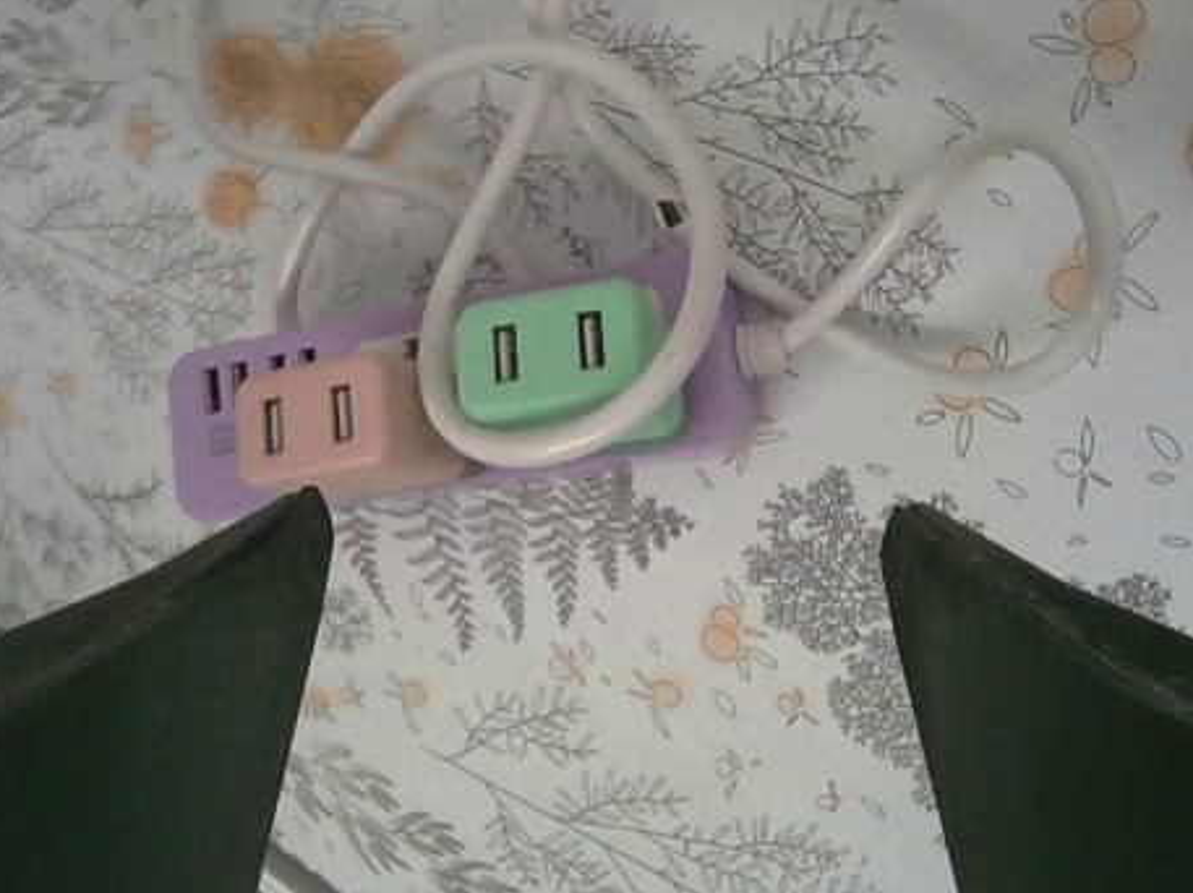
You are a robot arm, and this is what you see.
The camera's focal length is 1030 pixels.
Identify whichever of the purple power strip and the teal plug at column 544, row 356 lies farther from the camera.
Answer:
purple power strip
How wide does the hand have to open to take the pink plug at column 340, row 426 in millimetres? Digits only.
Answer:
42
